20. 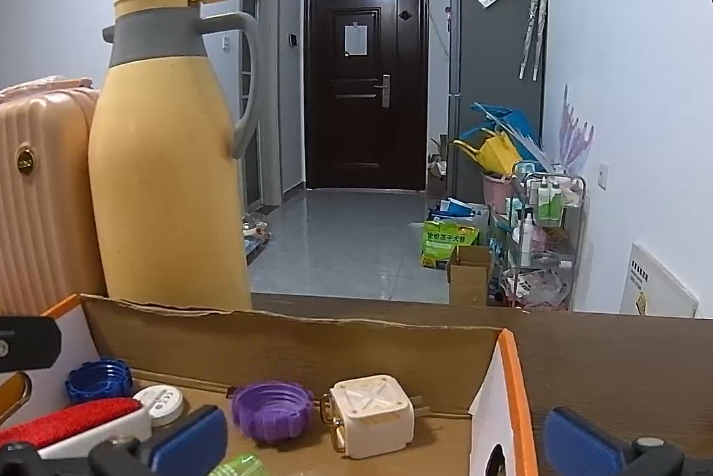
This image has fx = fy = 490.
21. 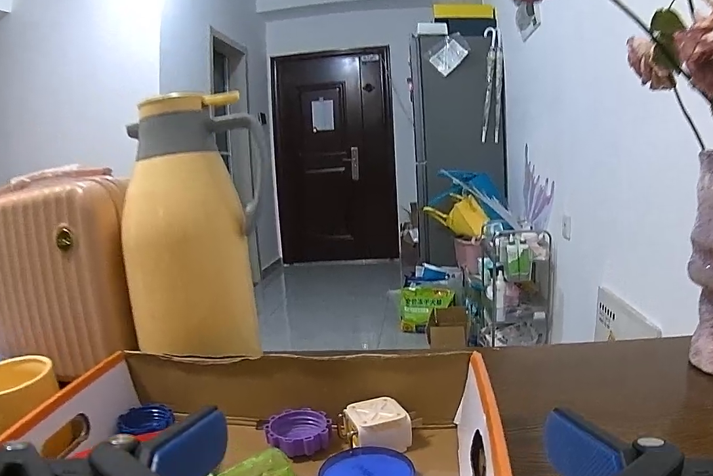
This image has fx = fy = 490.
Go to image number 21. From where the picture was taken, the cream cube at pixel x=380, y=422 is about 14.1 inches away.
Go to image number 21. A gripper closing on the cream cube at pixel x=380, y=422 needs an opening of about 2.0 inches.
